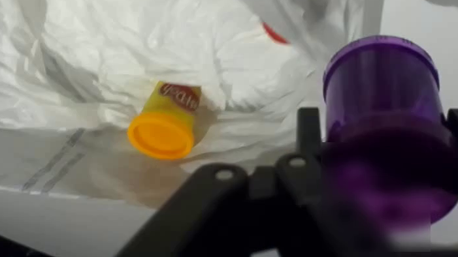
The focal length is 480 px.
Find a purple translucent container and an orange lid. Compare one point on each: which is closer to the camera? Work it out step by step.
Purple translucent container: pixel (390, 161), depth ≈ 13.8 cm
Orange lid: pixel (161, 136), depth ≈ 37.8 cm
Compare the depths: 13.8 < 37.8
Answer: purple translucent container
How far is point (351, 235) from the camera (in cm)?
9.0
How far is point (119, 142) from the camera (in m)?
0.412
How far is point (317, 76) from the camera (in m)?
0.369
